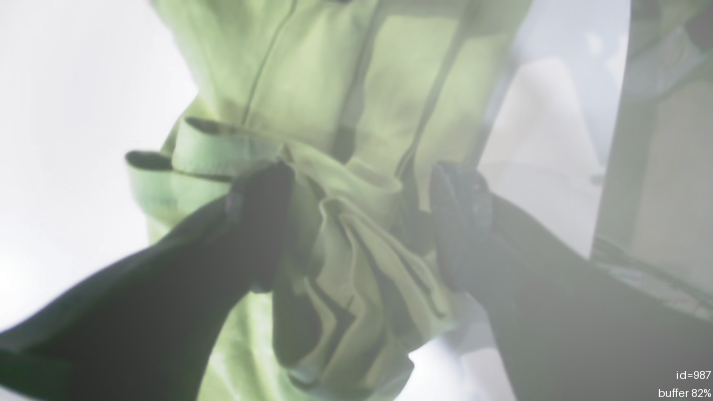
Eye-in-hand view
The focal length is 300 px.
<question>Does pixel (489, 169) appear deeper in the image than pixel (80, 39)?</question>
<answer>nope</answer>
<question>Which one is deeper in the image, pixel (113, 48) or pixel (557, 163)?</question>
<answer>pixel (113, 48)</answer>
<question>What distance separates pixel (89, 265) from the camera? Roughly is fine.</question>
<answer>185 mm</answer>
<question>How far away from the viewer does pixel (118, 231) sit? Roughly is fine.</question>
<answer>181 mm</answer>
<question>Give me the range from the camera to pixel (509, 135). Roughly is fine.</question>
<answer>147 mm</answer>
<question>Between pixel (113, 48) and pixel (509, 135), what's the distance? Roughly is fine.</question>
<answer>232 mm</answer>
